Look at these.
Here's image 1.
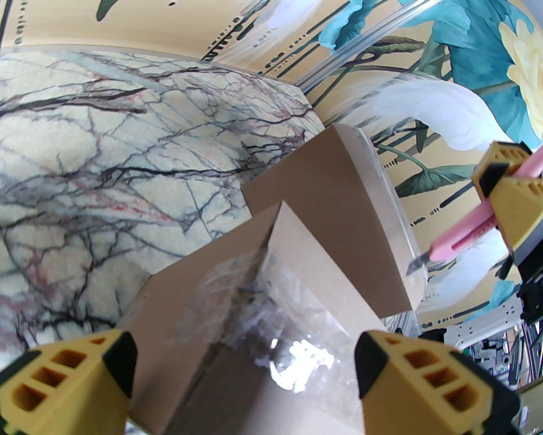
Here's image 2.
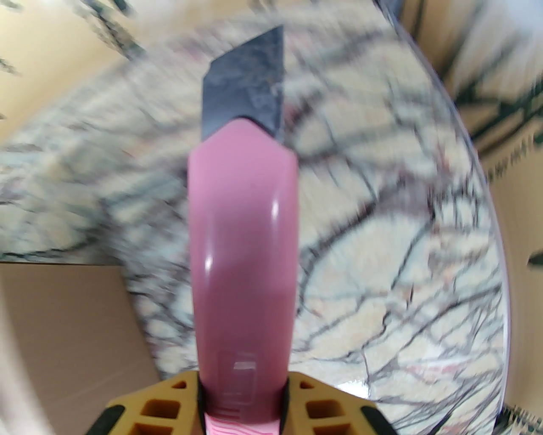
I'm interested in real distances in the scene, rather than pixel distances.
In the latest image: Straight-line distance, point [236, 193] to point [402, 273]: 23.9 centimeters.
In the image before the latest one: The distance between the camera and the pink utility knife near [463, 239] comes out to 13.2 centimeters.
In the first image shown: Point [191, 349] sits 9.2 centimeters from the camera.
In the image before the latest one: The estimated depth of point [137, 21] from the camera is 33.7 centimeters.
